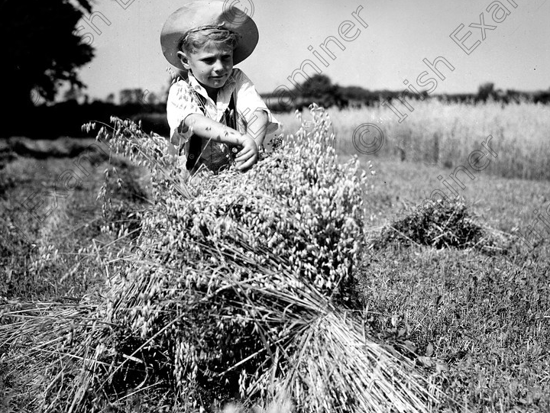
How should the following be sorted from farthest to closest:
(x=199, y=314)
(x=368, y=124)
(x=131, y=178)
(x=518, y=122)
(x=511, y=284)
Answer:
(x=368, y=124), (x=518, y=122), (x=131, y=178), (x=511, y=284), (x=199, y=314)

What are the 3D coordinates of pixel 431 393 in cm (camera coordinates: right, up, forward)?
(69, -83, 256)

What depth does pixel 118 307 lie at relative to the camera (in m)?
2.75

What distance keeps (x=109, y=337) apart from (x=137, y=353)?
21cm

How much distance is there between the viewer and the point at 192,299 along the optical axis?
257cm

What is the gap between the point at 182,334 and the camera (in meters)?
2.67

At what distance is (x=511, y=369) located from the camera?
117 inches

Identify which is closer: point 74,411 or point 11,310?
point 74,411

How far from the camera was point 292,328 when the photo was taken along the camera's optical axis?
8.81 feet

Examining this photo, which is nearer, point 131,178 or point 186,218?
point 186,218

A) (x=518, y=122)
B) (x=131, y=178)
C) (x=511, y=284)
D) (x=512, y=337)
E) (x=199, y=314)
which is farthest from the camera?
(x=518, y=122)

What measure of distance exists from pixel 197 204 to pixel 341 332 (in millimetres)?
871

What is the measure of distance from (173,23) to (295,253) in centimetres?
170

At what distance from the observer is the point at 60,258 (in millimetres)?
4608

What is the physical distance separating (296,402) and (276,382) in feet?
0.44

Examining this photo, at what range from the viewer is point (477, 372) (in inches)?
112

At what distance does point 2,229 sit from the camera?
220 inches

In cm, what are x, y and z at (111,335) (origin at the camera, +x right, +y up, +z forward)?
(-77, -61, 271)

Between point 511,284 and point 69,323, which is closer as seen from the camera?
point 69,323

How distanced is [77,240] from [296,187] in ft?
9.80

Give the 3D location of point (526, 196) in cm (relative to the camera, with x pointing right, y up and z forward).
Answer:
(353, 14, 816)

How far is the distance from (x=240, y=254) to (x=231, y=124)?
1171mm

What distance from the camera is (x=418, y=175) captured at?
10.4 metres
